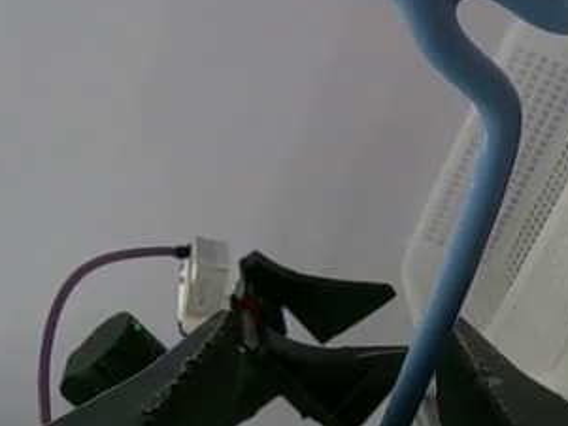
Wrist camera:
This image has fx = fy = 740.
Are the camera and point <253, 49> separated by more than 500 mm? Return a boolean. True
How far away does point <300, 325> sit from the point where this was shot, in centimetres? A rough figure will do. Point <300, 325> is at a depth of 64 cm.
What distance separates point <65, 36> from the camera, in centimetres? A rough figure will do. Seen from the camera, point <65, 36> lies at a depth of 75 cm.
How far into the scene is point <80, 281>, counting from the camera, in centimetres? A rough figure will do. From where the picture was taken, point <80, 281> is about 86 cm away.
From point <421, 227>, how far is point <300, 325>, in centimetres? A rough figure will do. As the crow flies, point <421, 227> to point <300, 325> is 27 cm.
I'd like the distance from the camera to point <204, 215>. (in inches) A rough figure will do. Point <204, 215> is at a depth of 33 in.
